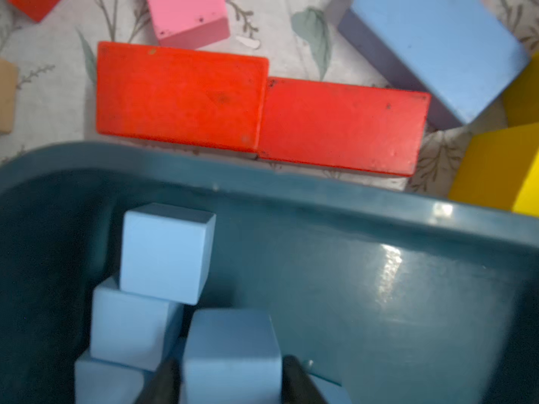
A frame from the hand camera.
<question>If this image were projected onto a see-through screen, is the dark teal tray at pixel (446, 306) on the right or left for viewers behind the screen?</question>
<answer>Left.</answer>
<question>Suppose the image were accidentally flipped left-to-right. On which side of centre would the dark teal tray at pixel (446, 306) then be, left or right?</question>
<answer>Left.</answer>
